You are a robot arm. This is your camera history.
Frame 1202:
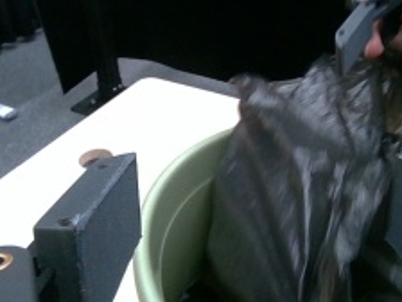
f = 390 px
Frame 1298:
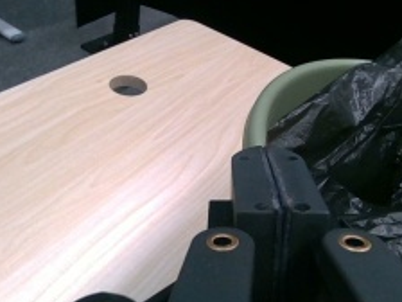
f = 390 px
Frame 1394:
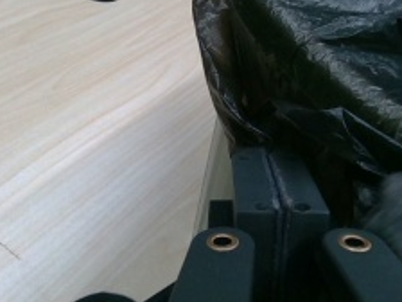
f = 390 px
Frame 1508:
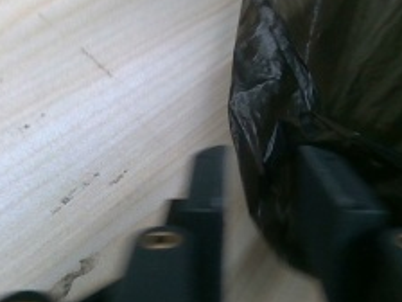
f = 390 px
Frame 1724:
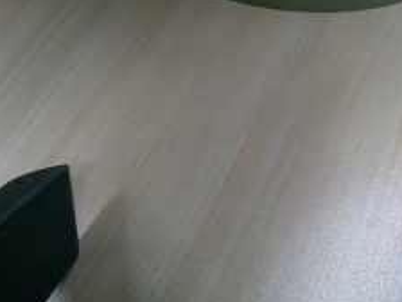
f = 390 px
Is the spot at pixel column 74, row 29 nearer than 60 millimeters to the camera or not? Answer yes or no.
No

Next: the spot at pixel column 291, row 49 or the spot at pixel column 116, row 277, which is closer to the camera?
spot at pixel column 116, row 277

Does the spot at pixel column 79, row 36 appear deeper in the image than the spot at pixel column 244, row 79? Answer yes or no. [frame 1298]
Yes

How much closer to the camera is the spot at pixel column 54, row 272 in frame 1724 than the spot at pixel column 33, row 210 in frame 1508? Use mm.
59

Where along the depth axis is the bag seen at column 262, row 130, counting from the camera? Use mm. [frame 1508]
125

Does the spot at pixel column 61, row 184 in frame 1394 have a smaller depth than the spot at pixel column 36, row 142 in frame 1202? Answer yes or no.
Yes

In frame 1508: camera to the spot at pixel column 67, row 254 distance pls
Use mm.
134

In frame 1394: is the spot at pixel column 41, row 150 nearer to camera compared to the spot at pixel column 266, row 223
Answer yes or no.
No

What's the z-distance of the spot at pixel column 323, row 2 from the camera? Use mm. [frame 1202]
1121

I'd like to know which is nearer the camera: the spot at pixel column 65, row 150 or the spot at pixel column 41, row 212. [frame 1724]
spot at pixel column 41, row 212

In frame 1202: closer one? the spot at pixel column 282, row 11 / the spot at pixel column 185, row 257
spot at pixel column 185, row 257

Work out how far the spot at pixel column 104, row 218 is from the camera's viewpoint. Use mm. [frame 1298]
368

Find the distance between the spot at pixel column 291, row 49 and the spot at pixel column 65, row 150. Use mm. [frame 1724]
76

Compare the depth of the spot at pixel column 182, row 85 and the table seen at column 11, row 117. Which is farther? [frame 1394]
spot at pixel column 182, row 85

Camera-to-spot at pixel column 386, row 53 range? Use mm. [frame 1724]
123

